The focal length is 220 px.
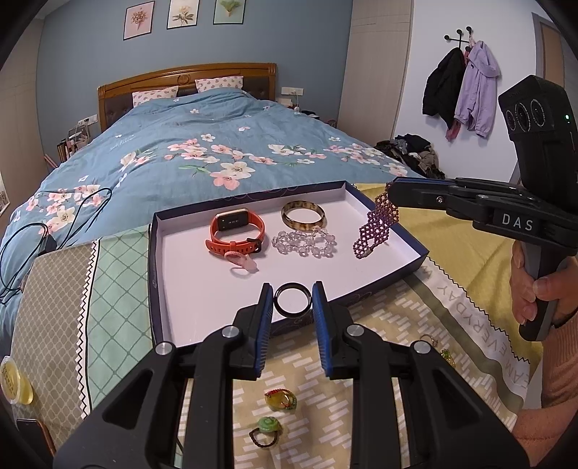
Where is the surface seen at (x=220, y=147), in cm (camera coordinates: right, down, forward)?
(-25.4, -30.4, 73.0)

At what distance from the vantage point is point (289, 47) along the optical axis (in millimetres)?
1715

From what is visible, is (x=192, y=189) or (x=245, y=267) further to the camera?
(x=192, y=189)

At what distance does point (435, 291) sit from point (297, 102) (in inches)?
97.54

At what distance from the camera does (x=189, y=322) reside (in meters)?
0.175

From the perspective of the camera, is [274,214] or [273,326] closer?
[273,326]

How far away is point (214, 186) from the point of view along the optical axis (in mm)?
474

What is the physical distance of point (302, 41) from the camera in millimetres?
1705

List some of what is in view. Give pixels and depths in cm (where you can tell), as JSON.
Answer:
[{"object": "tortoiseshell bangle", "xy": [303, 215]}, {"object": "orange watch", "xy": [235, 233], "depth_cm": 27.3}, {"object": "black ring", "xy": [293, 299]}, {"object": "shallow dark-rimmed tray", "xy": [153, 274], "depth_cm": 18.1}, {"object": "purple beaded bracelet", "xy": [376, 230]}, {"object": "clear bead bracelet", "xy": [303, 244]}]

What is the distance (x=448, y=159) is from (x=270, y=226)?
172.3 cm

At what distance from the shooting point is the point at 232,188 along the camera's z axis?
48.5cm

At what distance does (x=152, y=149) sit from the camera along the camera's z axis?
2.037 ft

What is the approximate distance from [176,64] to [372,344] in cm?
237.9

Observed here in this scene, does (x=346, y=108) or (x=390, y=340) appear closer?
(x=390, y=340)

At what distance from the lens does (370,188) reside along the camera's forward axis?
0.395 meters

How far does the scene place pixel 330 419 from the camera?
122 millimetres

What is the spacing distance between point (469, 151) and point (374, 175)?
1.191 metres

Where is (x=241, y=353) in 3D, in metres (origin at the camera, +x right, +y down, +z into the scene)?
(-0.018, 0.043, 0.070)
